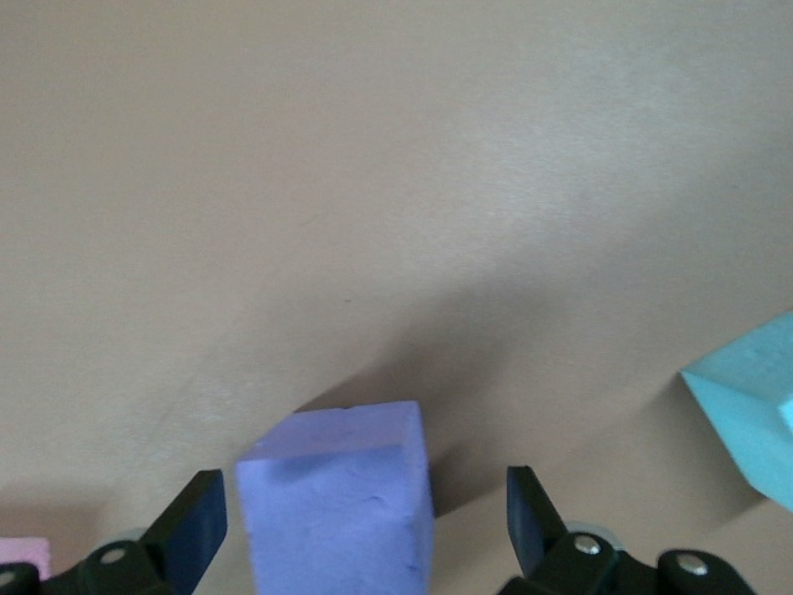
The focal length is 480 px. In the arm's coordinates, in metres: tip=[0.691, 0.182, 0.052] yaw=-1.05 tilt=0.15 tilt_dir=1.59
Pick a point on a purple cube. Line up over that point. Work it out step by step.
Purple cube: at (337, 516)
Going straight down, the gripper lands at: (367, 474)
Gap right in the picture ≈ -0.010 m
Gap up in the picture ≈ -0.013 m
Picture right, in the arm's axes = (cos(yaw), sin(yaw)) = (cos(-1.05), sin(-1.05)) = (0.498, -0.867)
Picture up, in the arm's axes = (-sin(yaw), cos(yaw)) = (0.867, 0.498)
Move = gap right × picture right + gap up × picture up = -0.010 × (0.498, -0.867) + (-0.013) × (0.867, 0.498) = (-0.016, 0.002) m
Goal = tip + move = (0.691, 0.182) + (-0.016, 0.002) = (0.675, 0.184) m
Length of the move = √((-0.016)² + 0.002²) = 0.016 m
Already lined up (within 0.02 m)? 0.016 < 0.02, so yes
